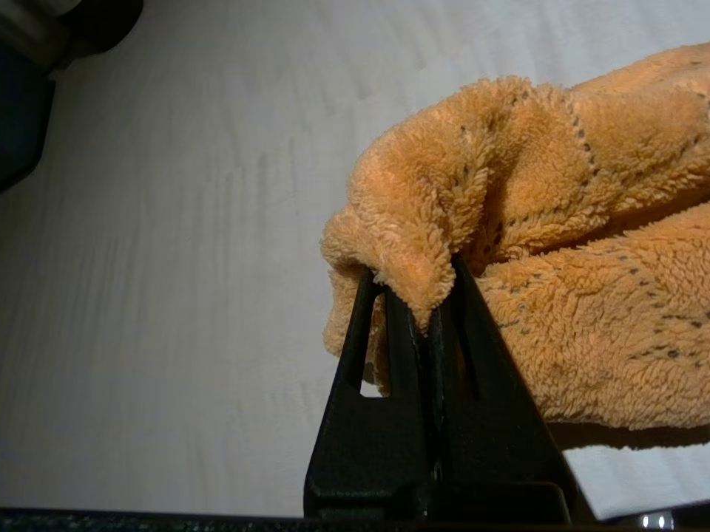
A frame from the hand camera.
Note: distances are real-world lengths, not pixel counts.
Straight-line distance, the spot at x=12, y=434 to the spot at x=315, y=179: twenty-five centimetres.
Straight-line distance, the spot at x=695, y=395 to the cloth at x=634, y=295: three centimetres.
Straight-line distance, the spot at x=131, y=210 to the spot at x=79, y=193: seven centimetres.
Straight-line distance, the spot at x=370, y=33 to the spot at x=200, y=202: fourteen centimetres.
Between the cloth at x=634, y=295 and the spot at x=79, y=193, the one closer to the camera is the cloth at x=634, y=295.
